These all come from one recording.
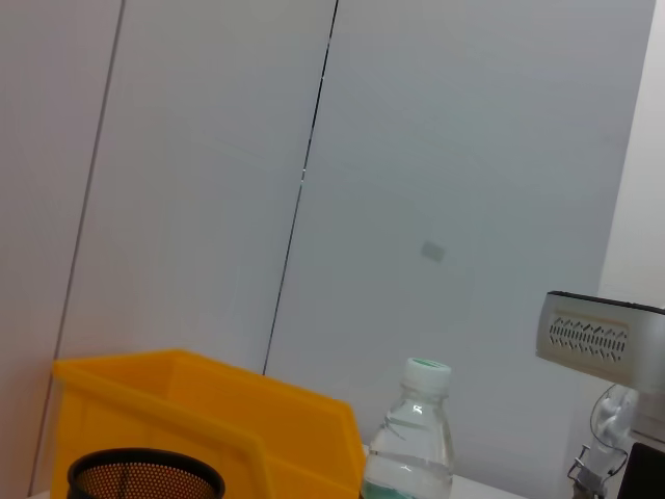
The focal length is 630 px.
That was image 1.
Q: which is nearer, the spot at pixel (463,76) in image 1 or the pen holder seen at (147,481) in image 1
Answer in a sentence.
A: Of the spot at pixel (463,76) in image 1 and the pen holder seen at (147,481) in image 1, the shallower in depth is the pen holder seen at (147,481) in image 1.
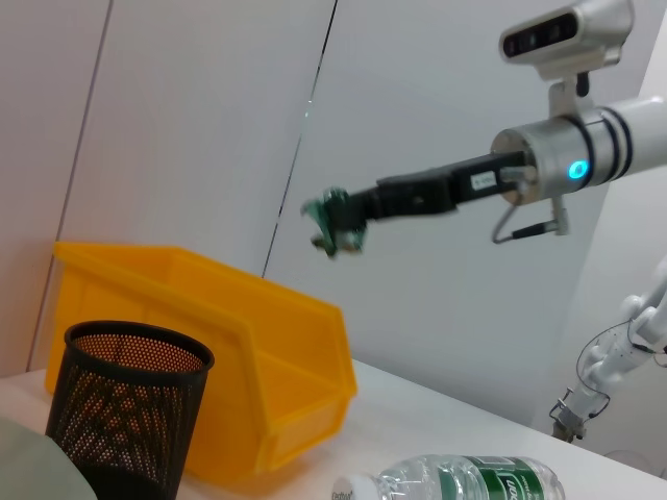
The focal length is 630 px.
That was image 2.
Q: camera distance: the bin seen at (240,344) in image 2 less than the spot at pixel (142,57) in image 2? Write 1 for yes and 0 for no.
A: 1
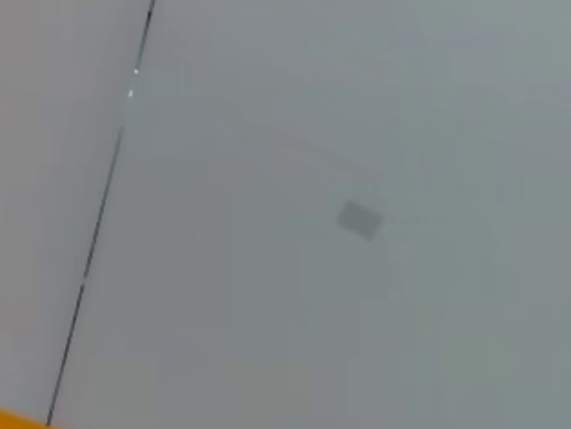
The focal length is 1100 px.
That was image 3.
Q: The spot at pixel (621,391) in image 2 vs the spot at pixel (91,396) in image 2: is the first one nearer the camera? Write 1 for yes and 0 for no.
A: 0
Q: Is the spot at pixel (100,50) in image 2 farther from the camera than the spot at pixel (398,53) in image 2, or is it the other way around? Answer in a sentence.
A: Of the spot at pixel (100,50) in image 2 and the spot at pixel (398,53) in image 2, the one with the larger depth is the spot at pixel (398,53) in image 2.
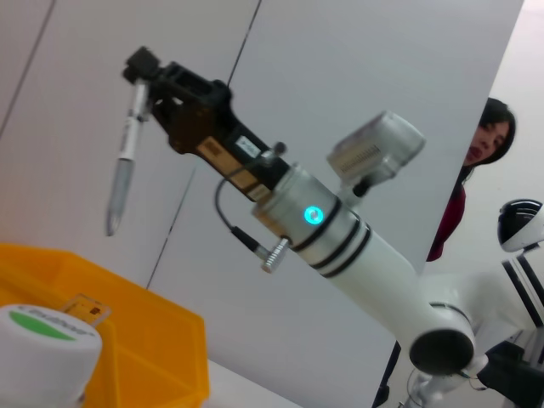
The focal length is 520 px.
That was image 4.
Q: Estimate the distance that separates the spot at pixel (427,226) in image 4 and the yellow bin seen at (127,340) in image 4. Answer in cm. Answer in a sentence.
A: A string stretched from the spot at pixel (427,226) in image 4 to the yellow bin seen at (127,340) in image 4 would measure 47.7 cm.
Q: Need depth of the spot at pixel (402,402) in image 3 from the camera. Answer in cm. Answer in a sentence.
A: Measured from the camera, the spot at pixel (402,402) in image 3 is 80.0 cm away.
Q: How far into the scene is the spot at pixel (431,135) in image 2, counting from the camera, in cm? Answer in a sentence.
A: Measured from the camera, the spot at pixel (431,135) in image 2 is 82.5 cm away.
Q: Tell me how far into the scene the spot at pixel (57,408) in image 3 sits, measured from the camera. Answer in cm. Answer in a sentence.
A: The spot at pixel (57,408) in image 3 has a depth from the camera of 84.9 cm.
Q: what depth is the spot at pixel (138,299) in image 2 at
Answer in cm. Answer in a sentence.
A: The camera is separated from the spot at pixel (138,299) in image 2 by 44.5 cm.
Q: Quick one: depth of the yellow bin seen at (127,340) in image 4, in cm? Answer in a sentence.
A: From the lens, the yellow bin seen at (127,340) in image 4 is about 51.2 cm away.
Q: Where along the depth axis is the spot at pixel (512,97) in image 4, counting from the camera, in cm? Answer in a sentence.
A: The photo places the spot at pixel (512,97) in image 4 at a depth of 236.6 cm.
